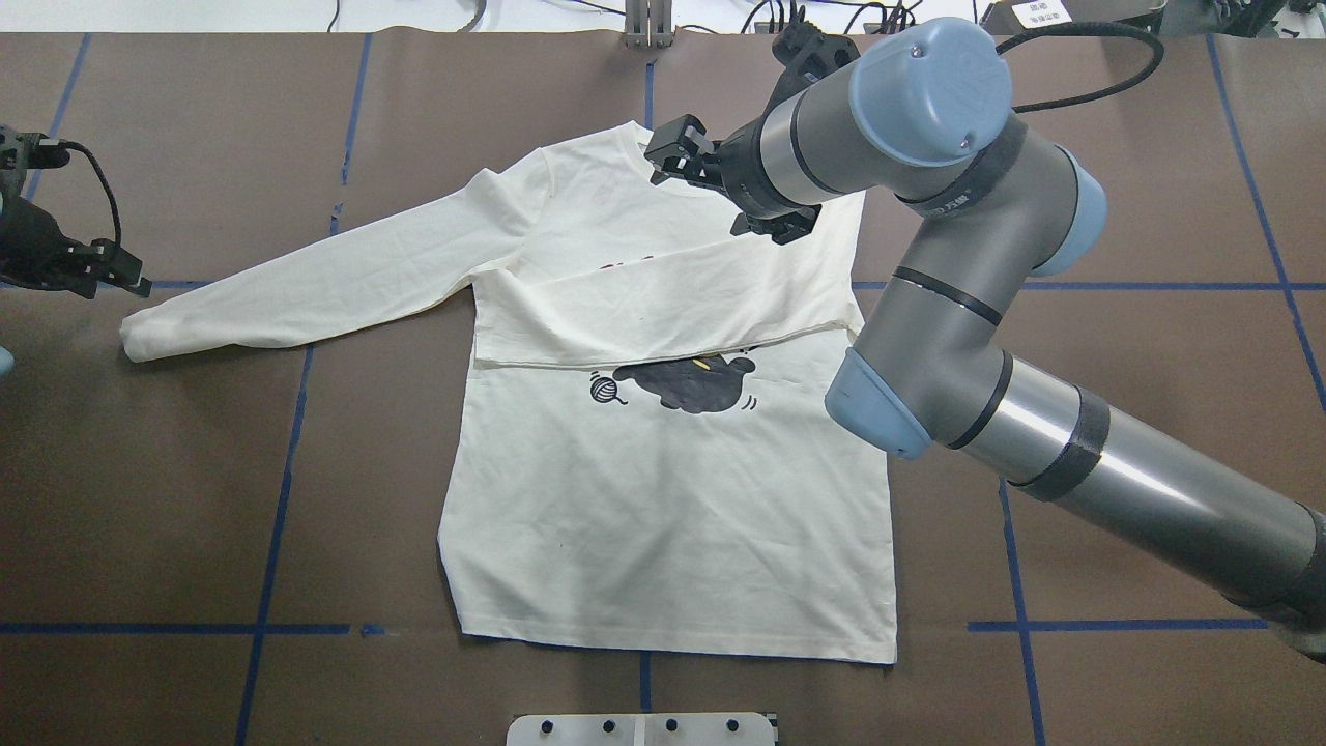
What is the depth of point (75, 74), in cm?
100.6
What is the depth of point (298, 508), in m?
0.80
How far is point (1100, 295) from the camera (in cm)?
89.9
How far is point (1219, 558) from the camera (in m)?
0.45
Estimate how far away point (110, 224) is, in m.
0.92
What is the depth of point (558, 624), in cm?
74.8
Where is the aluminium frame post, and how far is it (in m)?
(647, 23), 0.990 m
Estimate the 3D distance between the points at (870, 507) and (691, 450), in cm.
20.7
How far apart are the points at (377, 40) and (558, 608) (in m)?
0.82
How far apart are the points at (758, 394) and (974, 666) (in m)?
0.36
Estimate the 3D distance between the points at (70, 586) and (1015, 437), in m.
0.92
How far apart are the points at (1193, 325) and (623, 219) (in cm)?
71.8
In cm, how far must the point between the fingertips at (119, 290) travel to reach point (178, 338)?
9.2
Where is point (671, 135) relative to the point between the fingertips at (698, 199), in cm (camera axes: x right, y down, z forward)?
-2.6, -2.8, -9.9
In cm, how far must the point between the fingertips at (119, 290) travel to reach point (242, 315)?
13.2
